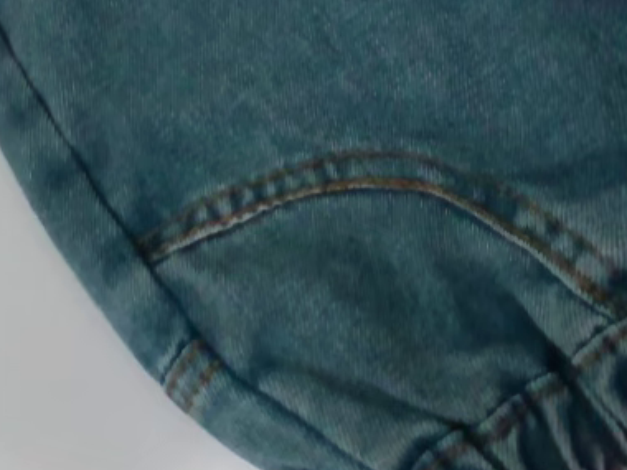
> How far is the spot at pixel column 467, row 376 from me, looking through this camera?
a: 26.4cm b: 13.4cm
a
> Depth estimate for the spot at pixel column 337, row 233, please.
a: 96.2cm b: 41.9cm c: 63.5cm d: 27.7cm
d
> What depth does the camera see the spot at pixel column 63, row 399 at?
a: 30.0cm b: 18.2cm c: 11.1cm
a
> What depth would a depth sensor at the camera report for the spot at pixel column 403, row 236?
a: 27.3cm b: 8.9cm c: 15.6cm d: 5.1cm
a
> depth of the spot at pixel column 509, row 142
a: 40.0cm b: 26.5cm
b
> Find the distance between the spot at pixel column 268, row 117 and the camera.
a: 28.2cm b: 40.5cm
a
